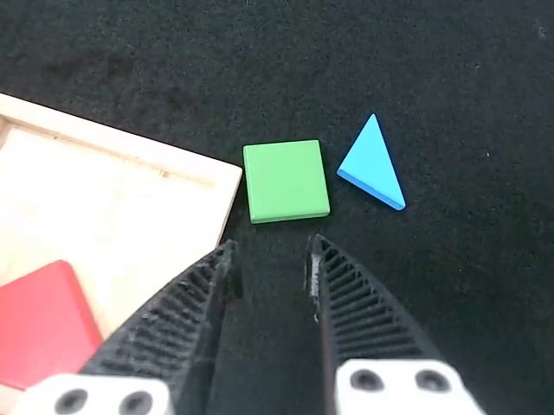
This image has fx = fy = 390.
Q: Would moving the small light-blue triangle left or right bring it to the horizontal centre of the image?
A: left
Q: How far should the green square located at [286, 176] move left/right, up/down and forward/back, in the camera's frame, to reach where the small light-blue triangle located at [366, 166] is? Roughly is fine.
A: right by 4 cm, then up by 1 cm, then forward by 0 cm
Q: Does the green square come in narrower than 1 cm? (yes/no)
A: no
